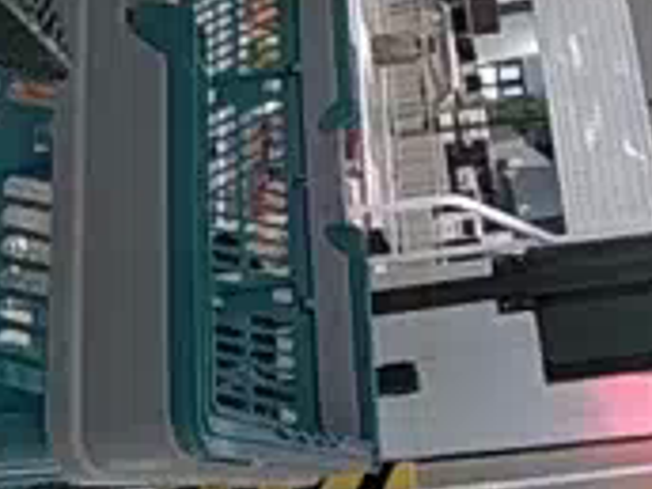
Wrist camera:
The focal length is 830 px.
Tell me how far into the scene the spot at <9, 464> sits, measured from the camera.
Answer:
0.31 m
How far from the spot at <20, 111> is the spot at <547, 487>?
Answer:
2.00 m
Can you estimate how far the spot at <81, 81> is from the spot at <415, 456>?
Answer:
2.07 m
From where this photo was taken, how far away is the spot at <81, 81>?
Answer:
0.34 m
